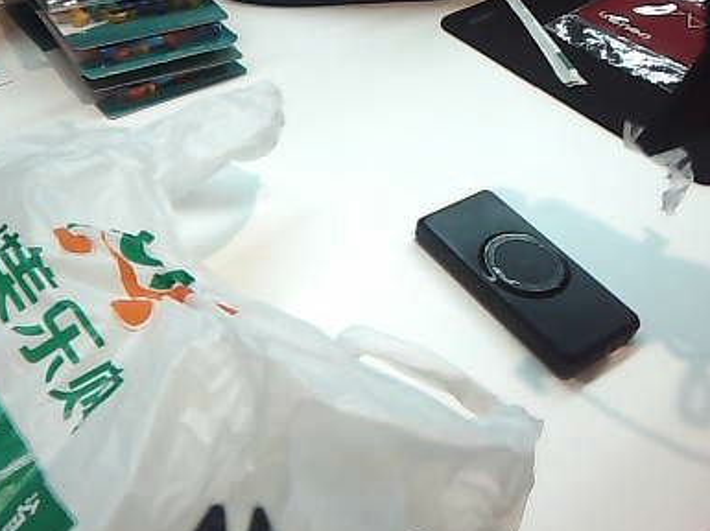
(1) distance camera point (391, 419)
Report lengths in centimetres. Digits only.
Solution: 25.5
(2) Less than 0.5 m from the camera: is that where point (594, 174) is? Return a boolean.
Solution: False
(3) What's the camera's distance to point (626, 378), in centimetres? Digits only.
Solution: 51.6
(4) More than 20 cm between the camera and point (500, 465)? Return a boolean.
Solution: True
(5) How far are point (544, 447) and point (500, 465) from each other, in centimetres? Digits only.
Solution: 22.4
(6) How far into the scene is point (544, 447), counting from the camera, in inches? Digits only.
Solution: 18.6
